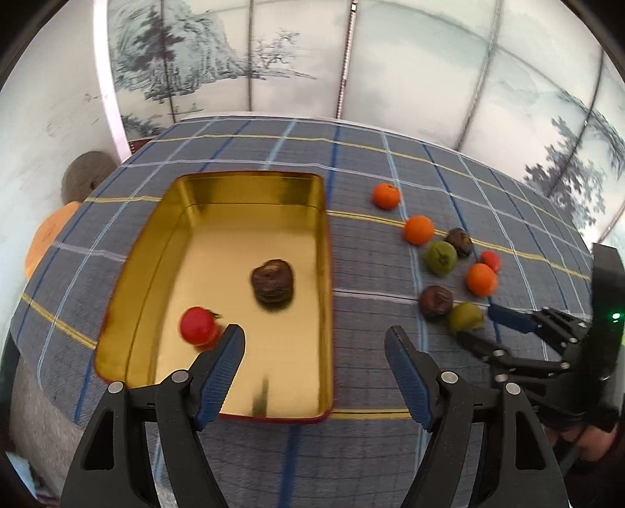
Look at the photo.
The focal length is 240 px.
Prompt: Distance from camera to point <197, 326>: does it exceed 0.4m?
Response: No.

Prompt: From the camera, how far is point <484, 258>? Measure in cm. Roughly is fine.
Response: 24cm.

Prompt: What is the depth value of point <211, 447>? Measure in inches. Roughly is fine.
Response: 5in.

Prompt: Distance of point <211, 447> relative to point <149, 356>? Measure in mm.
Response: 93mm.

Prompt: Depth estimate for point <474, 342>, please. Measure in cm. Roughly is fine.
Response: 16cm.

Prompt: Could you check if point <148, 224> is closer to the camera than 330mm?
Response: Yes.

